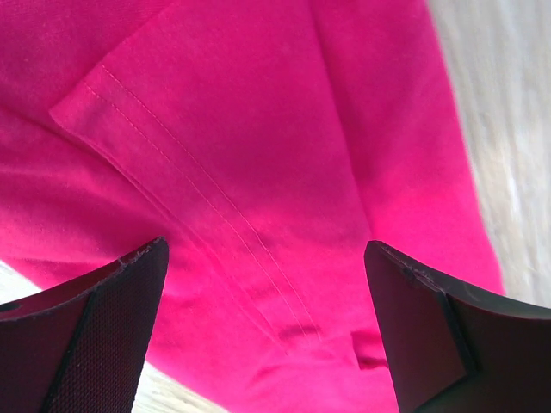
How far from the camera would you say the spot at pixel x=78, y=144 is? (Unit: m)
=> 0.121m from the camera.
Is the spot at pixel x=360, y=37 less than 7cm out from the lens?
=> No
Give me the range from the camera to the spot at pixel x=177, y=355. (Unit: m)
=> Roughly 0.185m.
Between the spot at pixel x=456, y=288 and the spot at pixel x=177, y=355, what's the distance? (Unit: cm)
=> The distance is about 15.2cm.
